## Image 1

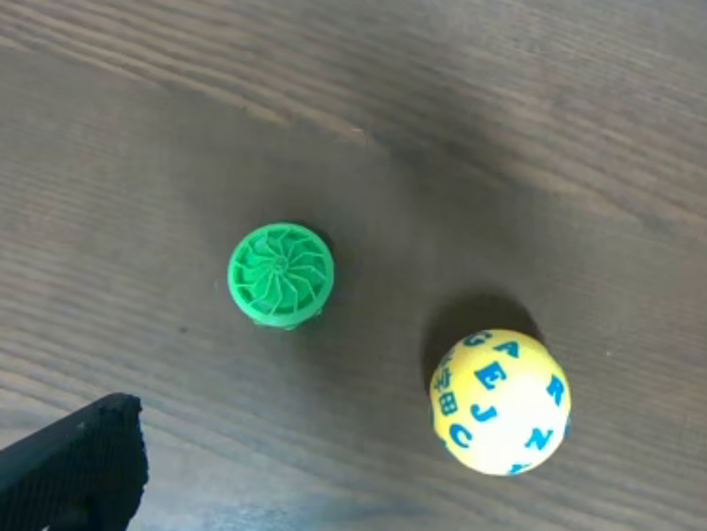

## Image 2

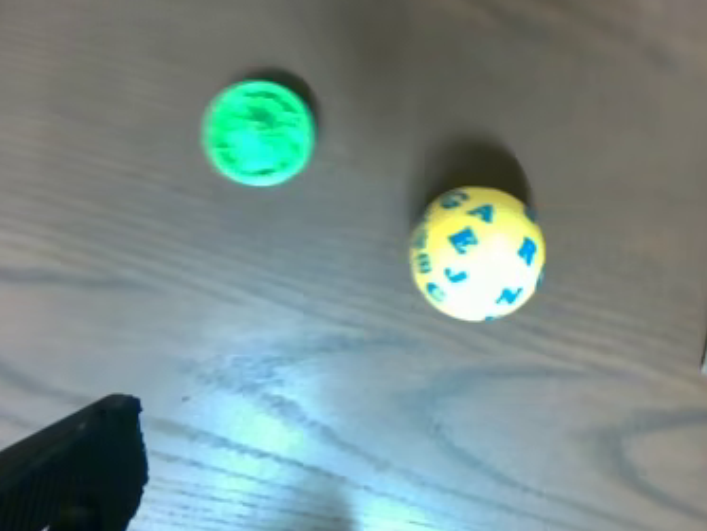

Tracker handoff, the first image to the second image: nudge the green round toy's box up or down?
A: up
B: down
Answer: A
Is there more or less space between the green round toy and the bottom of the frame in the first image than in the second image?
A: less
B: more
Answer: A
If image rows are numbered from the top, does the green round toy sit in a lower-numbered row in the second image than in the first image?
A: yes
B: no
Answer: A
